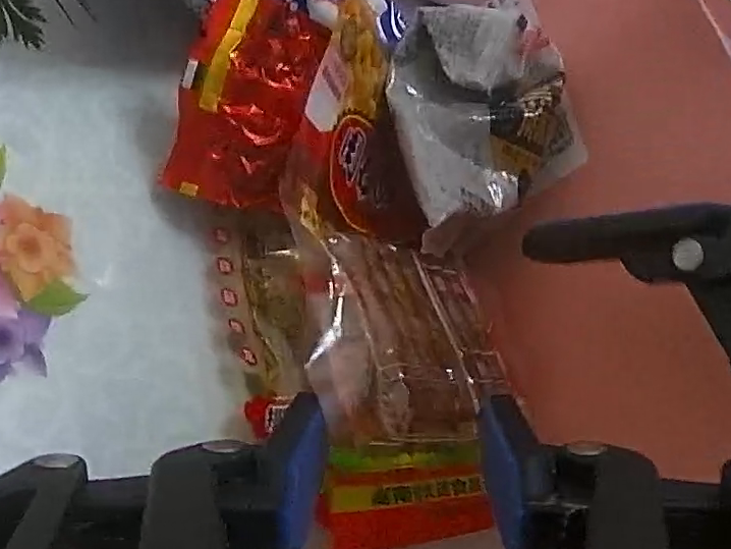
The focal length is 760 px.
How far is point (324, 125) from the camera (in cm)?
19.0
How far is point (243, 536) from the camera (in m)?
0.097
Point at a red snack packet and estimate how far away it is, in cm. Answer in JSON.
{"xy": [252, 62], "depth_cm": 18.1}
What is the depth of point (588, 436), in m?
0.220
